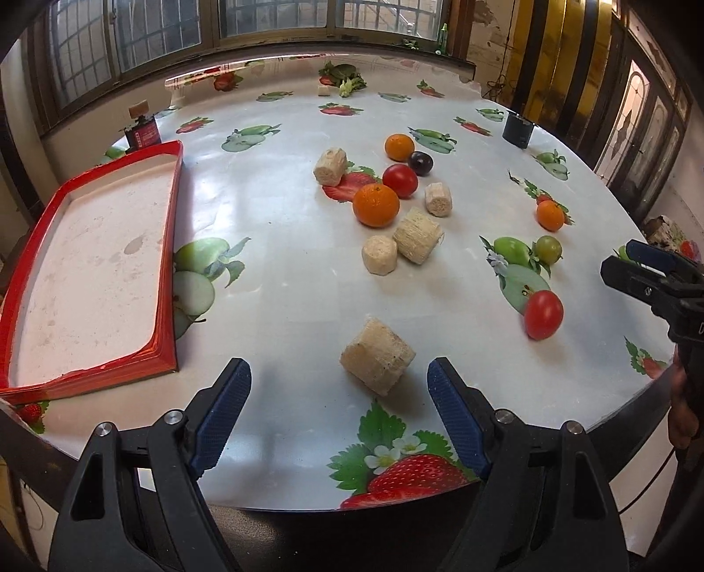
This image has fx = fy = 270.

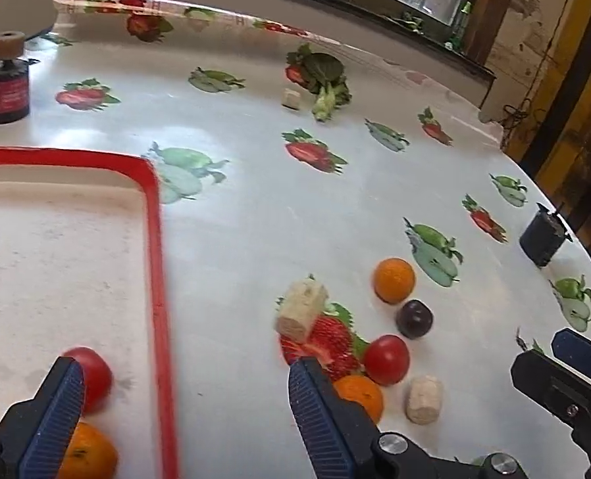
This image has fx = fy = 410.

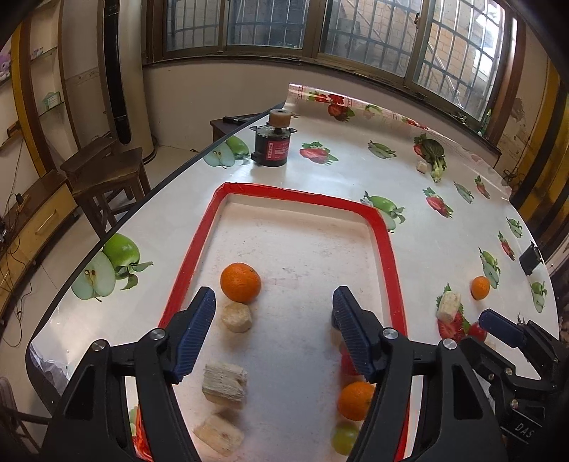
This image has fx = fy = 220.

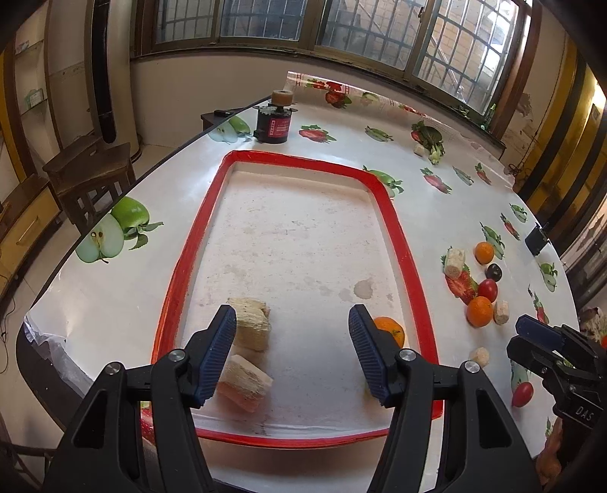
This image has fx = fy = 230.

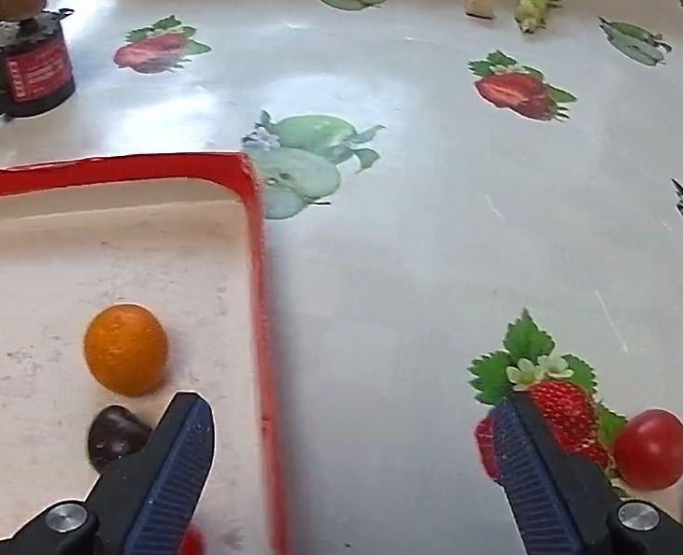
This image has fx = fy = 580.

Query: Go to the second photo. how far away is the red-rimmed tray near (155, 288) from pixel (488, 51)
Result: 155.2 centimeters
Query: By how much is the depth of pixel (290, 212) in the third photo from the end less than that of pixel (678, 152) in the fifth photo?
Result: 7.3 centimeters
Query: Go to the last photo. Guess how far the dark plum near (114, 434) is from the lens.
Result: 18.4 centimeters
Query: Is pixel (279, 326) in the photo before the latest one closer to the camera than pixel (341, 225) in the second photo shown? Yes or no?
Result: yes
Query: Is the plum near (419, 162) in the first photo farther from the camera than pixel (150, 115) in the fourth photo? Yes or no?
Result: no
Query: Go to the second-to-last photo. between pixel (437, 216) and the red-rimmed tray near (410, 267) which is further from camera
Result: pixel (437, 216)
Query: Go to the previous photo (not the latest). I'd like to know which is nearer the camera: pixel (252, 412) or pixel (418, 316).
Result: pixel (252, 412)
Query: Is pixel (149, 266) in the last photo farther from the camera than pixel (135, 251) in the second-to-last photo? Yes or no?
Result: yes
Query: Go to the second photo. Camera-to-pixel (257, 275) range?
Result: 28.7 centimeters
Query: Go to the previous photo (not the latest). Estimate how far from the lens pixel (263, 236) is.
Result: 23.1 centimeters
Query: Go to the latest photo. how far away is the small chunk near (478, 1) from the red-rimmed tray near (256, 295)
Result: 36.1 centimeters
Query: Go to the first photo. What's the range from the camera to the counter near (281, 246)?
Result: 19.5 centimeters
